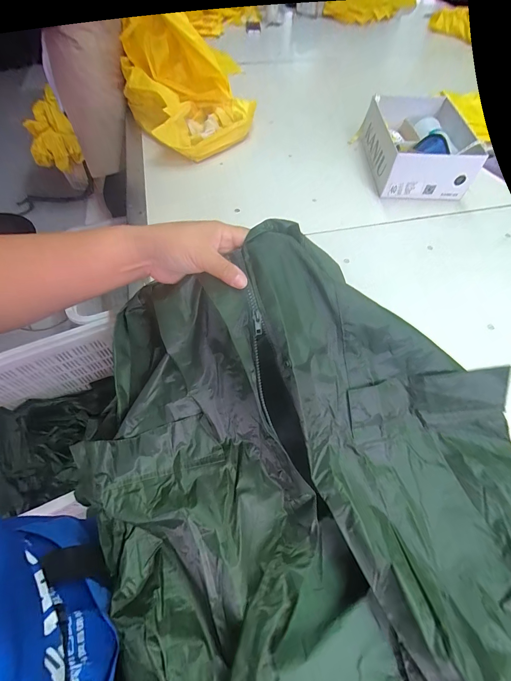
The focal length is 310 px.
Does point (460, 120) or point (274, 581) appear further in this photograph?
point (460, 120)

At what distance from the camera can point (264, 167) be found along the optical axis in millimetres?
1198

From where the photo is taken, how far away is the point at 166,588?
0.382 metres

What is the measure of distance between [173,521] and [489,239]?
1015 mm

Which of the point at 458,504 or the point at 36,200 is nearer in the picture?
the point at 458,504

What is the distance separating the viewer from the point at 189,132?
106.2cm

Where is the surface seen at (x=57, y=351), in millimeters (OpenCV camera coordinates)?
(-721, 39, 1119)

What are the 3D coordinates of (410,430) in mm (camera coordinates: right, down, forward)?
(199, 116, 394)

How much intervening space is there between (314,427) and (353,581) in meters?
0.225

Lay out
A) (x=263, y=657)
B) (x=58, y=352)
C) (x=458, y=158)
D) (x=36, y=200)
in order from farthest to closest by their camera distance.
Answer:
(x=36, y=200)
(x=58, y=352)
(x=458, y=158)
(x=263, y=657)

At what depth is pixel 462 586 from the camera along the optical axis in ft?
1.106

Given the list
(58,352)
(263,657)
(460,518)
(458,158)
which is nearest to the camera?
(263,657)

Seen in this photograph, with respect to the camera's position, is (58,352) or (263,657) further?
(58,352)

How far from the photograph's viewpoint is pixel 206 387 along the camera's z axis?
398 mm

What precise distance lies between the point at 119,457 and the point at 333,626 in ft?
1.060

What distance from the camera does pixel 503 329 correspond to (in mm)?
652

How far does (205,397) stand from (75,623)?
0.250 m

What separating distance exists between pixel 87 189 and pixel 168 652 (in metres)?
2.180

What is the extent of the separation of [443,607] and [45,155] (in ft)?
7.067

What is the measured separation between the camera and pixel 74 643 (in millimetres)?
289

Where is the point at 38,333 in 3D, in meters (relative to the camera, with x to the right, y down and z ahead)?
(-1.037, -0.032, 1.464)

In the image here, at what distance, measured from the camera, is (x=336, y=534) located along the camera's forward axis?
1.409 feet

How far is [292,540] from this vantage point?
0.371m
